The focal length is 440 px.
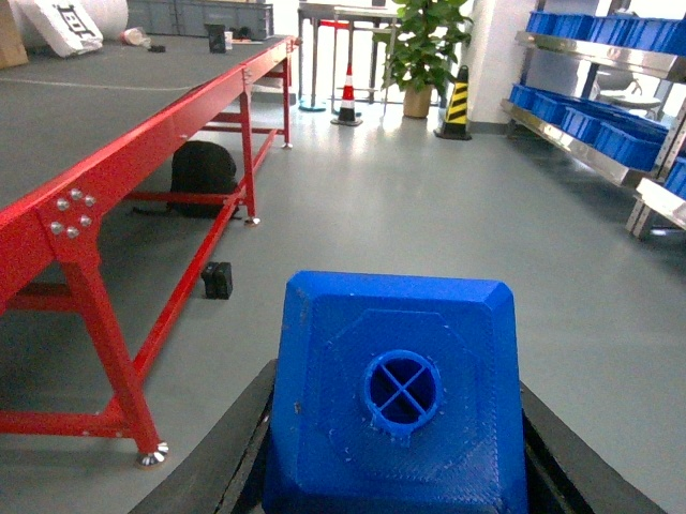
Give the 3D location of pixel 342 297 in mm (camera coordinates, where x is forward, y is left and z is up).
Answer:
(78, 2, -5)

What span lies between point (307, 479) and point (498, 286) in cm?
4.7

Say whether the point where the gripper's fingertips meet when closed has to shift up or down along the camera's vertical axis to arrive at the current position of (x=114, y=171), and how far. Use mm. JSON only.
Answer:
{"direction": "up", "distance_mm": 215}

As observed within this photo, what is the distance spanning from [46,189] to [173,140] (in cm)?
50.8

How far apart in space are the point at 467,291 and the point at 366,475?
0.036 meters

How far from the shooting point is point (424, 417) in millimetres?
66

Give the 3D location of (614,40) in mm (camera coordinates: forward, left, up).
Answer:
(2650, -1630, 1413)

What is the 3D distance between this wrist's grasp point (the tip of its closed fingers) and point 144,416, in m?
1.157

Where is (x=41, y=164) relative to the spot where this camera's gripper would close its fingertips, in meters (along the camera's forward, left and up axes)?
(0.681, 0.569, 0.211)

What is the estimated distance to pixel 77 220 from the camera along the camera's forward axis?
74.1 centimetres

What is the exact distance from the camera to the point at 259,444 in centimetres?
7.1

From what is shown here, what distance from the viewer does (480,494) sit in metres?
0.063

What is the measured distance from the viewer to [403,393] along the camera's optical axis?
6.7 centimetres

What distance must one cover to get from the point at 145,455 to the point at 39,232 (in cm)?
75.0

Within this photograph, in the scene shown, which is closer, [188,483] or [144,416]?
[188,483]

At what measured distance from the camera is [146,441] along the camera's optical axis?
1118 millimetres

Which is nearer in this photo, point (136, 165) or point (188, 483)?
point (188, 483)

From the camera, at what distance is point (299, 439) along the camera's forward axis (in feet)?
0.228

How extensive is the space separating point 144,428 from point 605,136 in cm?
298.4

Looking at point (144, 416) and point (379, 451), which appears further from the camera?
point (144, 416)

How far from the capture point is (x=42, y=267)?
66.8 cm

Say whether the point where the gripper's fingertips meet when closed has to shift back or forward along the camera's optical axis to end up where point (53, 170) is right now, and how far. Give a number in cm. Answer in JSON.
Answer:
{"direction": "forward", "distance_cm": 65.8}

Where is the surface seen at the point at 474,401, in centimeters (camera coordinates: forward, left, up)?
(6.8, -1.9, -2.1)

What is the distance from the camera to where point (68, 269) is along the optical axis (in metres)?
0.755

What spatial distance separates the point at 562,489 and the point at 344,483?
0.036 meters
